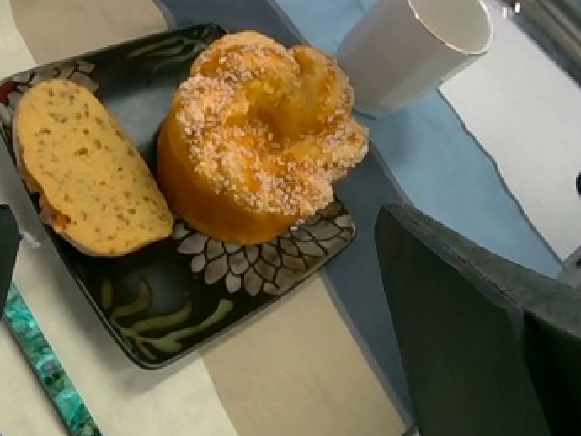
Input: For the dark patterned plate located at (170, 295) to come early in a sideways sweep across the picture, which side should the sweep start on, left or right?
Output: left
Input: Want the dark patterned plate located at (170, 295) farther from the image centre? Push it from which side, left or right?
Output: right
